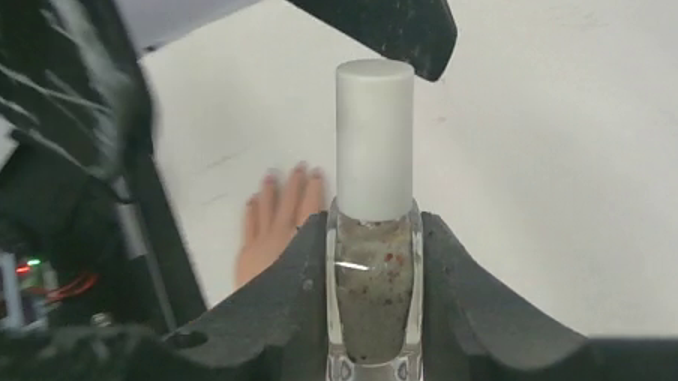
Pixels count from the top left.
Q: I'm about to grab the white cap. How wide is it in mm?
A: 15 millimetres
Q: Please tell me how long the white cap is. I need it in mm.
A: 33 millimetres
